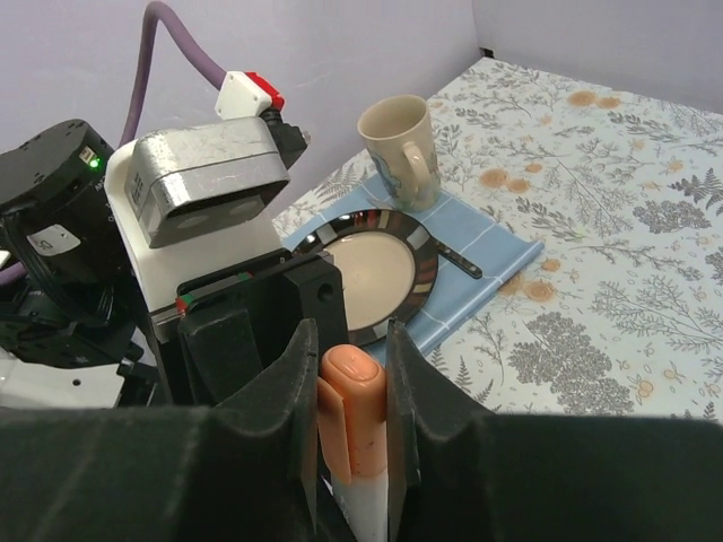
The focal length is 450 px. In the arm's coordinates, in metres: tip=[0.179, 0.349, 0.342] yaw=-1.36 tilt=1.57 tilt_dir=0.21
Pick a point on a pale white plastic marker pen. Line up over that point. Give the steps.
Pale white plastic marker pen: at (353, 383)
Where the gripper would land: (486, 524)
Gap right in the picture ≈ 0.004 m
Gap up in the picture ≈ -0.025 m, after correcting for the viewing angle (in raw pixels, the point is above the landing spot)
Picture right, in the arm's axes = (cos(yaw), sin(yaw)) = (cos(-1.36), sin(-1.36)) = (0.209, -0.978)
Picture up, in the arm's axes = (-sin(yaw), cos(yaw)) = (0.978, 0.209)
Move = gap right × picture right + gap up × picture up = 0.004 × (0.209, -0.978) + (-0.025) × (0.978, 0.209) = (-0.024, -0.009) m
Target = tip + move = (0.179, 0.349) + (-0.024, -0.009) = (0.155, 0.340) m
Length of the move = √((-0.024)² + (-0.009)²) = 0.026 m
Lined up before the move (within 0.02 m)? 0.026 ≥ 0.02, so no
